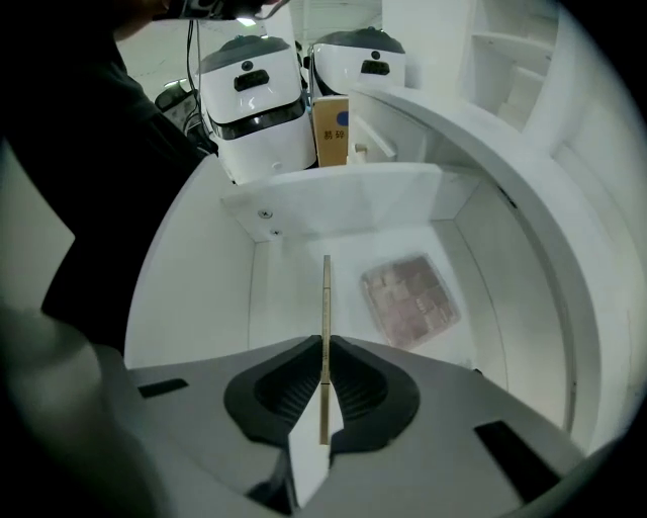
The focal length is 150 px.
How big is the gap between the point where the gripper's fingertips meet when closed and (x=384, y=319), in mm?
73

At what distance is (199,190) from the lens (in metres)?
0.098

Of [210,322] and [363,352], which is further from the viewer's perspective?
[210,322]

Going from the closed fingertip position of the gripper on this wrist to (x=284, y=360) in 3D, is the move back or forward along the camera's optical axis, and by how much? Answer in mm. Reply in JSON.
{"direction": "back", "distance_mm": 38}

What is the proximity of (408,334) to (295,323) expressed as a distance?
11.2cm

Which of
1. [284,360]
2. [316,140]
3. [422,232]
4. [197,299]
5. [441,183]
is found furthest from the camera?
[316,140]

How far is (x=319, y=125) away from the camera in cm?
56.9

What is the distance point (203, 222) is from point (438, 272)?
23.9 centimetres

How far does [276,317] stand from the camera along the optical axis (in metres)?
0.151

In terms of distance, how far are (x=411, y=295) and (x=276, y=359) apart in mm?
138

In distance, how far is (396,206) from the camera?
6.19 inches

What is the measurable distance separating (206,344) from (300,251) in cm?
13.2

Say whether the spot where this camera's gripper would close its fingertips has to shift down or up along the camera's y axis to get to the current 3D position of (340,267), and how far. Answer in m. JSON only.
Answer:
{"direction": "up", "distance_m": 0.044}

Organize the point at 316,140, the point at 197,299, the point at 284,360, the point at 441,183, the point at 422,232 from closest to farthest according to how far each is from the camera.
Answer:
the point at 284,360 < the point at 197,299 < the point at 441,183 < the point at 422,232 < the point at 316,140

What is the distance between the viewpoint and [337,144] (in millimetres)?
650

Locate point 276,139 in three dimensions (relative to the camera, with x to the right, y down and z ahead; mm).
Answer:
(-265, -673, 699)

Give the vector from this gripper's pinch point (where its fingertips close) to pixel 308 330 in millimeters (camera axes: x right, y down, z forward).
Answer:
(-8, 17, 36)

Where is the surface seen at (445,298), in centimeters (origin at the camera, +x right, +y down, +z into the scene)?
(13.1, 4.2, 13.7)

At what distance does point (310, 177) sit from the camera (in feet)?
0.408

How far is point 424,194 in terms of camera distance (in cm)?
14.4

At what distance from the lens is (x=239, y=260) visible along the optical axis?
0.495 feet

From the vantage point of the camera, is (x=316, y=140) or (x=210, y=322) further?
(x=316, y=140)

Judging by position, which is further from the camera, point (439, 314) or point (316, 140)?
point (316, 140)

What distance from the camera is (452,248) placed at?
6.50 inches

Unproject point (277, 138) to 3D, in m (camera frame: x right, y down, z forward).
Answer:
(-0.259, -0.678, 0.697)

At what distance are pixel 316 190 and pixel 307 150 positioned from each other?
0.914m

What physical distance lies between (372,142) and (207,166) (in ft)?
0.983
